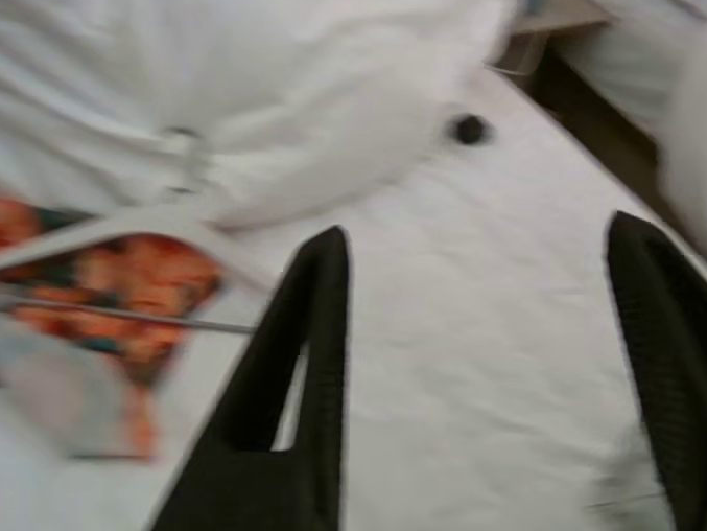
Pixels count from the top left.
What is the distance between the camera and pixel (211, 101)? about 81.4 centimeters
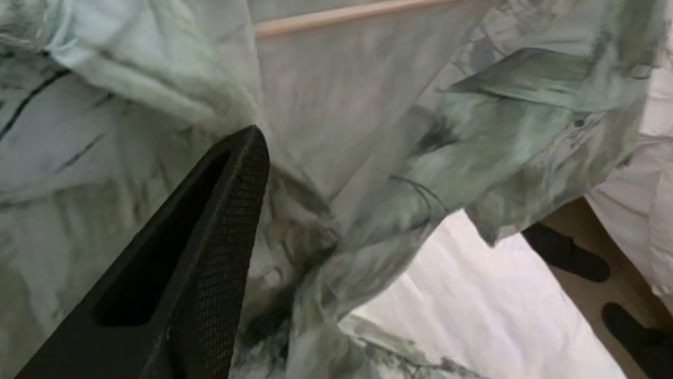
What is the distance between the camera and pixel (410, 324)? about 64.1 centimeters
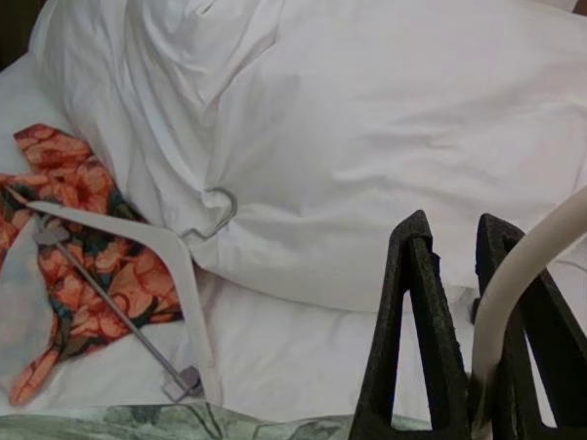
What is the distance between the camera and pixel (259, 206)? about 93.1 centimeters
